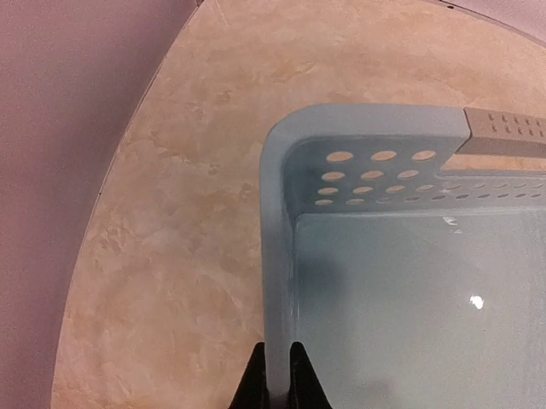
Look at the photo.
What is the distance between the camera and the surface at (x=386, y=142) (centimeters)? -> 7.7 cm
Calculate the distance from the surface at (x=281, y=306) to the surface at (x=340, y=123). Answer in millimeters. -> 48 mm
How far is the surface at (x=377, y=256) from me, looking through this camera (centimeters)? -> 14.6 cm
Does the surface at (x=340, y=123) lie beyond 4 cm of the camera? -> Yes
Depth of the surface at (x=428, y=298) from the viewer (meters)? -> 0.137 m
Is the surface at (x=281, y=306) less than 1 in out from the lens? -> No
